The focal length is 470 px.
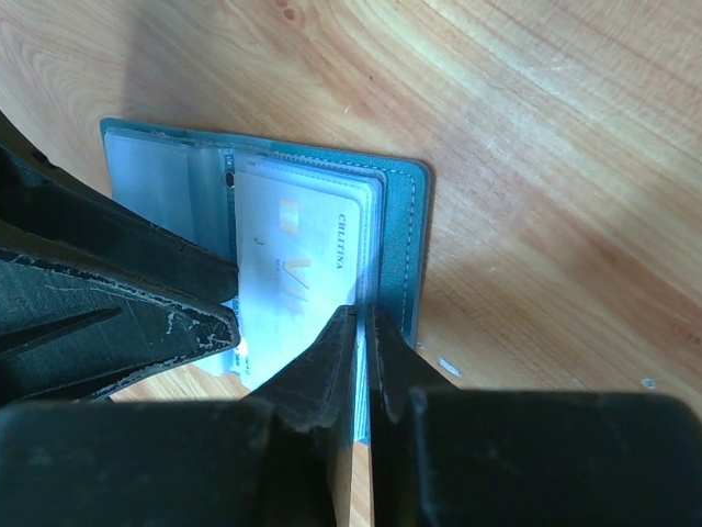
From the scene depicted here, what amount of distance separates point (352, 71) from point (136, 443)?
0.125 metres

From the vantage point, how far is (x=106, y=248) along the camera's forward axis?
0.165 meters

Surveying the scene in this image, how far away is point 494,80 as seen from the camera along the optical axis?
11.4 cm

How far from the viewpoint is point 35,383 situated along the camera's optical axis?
0.141 m

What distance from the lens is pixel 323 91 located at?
14.4 cm

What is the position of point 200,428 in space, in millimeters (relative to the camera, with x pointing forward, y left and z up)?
(33, 11, -12)

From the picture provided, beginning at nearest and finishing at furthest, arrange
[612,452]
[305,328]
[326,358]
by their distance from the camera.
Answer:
1. [612,452]
2. [326,358]
3. [305,328]

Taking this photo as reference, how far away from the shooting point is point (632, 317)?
0.110 meters

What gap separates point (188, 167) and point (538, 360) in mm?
138

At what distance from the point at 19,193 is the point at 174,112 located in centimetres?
6.3

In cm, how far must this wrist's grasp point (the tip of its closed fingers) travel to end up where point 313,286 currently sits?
1.5

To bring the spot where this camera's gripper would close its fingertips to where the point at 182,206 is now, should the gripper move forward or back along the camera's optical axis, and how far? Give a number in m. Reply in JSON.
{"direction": "forward", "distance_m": 0.037}

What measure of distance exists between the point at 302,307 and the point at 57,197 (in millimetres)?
89

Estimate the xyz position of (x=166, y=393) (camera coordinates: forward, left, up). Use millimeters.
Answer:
(261, 102, -72)

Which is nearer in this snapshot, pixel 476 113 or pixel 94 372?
pixel 476 113

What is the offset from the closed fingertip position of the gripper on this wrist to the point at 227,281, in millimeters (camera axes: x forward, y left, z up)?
(27, 43, 10)

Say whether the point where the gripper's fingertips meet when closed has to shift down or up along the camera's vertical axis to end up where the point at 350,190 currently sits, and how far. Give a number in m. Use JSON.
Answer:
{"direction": "up", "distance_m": 0.038}

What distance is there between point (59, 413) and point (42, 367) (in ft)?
0.417

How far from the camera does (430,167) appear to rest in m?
0.130

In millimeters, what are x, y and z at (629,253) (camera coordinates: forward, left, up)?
(107, -64, 2)

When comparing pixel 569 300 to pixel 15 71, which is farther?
pixel 15 71

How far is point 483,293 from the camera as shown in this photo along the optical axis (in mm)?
132

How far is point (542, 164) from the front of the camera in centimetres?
11.2

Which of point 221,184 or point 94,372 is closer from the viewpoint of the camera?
point 94,372

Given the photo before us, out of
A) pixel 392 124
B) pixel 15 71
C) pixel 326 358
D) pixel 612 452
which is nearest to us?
pixel 612 452

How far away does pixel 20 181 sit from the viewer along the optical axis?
0.505 ft

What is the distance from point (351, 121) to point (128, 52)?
0.115 meters
